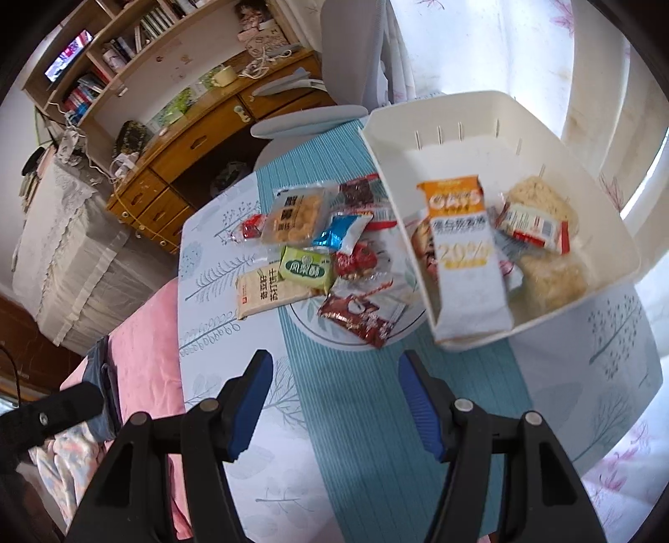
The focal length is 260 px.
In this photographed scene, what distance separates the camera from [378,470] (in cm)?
20.8

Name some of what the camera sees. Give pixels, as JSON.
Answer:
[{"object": "white bin", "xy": [619, 238]}]

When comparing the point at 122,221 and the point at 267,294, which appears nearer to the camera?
the point at 267,294

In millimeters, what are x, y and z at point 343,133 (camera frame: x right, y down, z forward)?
(14, -293, 425)

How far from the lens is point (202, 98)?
3.011ft

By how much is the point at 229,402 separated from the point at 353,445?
0.20 metres

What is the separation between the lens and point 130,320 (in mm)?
676

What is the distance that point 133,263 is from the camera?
3.528 feet

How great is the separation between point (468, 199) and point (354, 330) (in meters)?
0.17

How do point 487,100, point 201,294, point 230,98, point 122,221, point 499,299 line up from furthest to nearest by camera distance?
point 122,221 > point 230,98 > point 201,294 > point 487,100 > point 499,299

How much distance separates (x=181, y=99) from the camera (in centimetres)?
94.4

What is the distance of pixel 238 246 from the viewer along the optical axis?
39.6 cm

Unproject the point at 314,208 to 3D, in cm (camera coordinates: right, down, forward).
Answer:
(-2.7, -10.0, 31.4)

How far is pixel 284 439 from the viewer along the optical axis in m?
0.25

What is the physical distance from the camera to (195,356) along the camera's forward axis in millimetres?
341

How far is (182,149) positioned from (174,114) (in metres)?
0.34

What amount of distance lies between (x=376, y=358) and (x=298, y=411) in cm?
10.6
